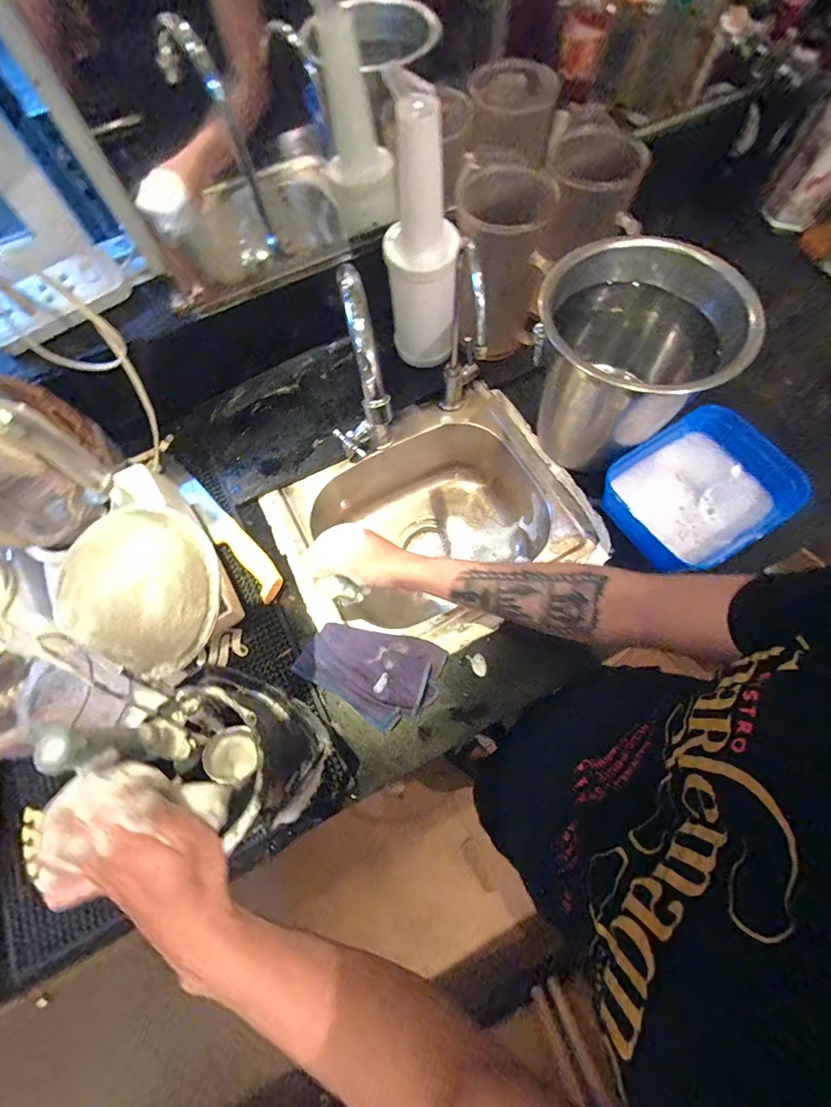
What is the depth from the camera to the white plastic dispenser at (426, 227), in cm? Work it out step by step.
Opposite edges: (433, 87), (415, 368)
Actual span across the line of sight ~ 35.1 cm
Apparent span = sqrt((433 - 415)**2 + (368 - 87)**2) = 282 px
Focal length ~ 430 px
Distance = focal length * actual span / apparent span = 430 * 35.1 / 282 = 53.5 cm
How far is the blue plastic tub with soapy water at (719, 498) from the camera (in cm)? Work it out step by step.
Opposite edges: (627, 539), (772, 443)
Actual span across the line of sight ~ 22.0 cm
Apparent span = sqrt((772 - 627)**2 + (539 - 443)**2) = 174 px
Distance = focal length * actual span / apparent span = 430 * 22.0 / 174 = 54.4 cm
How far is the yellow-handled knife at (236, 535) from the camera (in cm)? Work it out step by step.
Opposite edges: (185, 481), (278, 595)
Actual span across the line of sight ~ 19.8 cm
Apparent span = sqrt((278 - 185)**2 + (595 - 481)**2) = 147 px
Distance = focal length * actual span / apparent span = 430 * 19.8 / 147 = 57.9 cm
